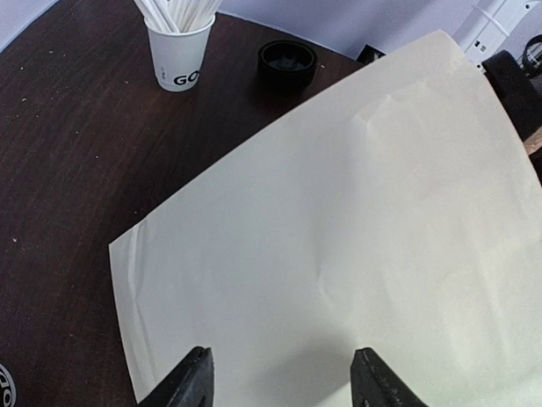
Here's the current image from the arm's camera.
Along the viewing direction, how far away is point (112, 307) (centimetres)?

26.3 cm

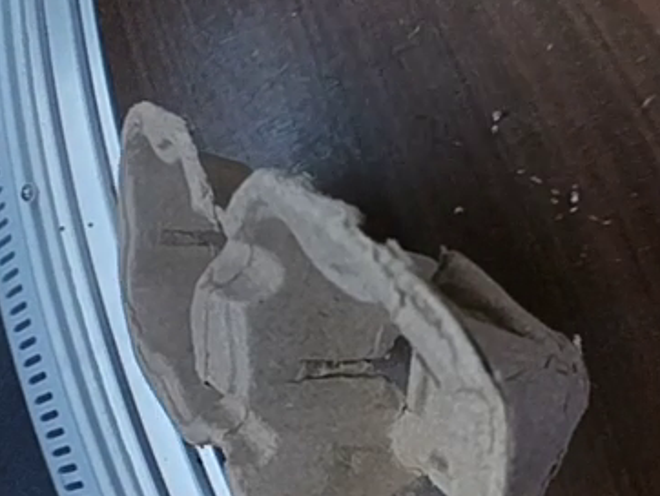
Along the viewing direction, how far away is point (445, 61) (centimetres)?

26.6 cm

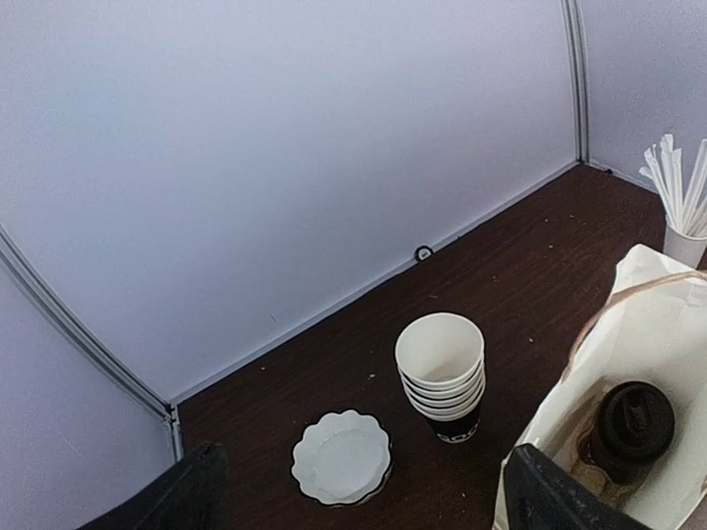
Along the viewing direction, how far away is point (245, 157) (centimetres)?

53.5 cm

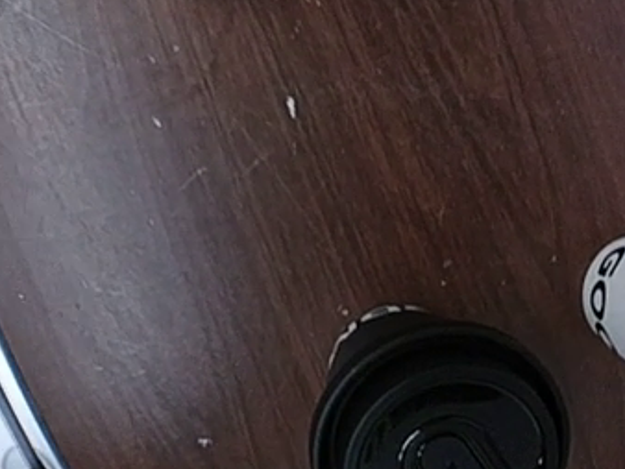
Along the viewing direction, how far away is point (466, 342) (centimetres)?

19.0 cm

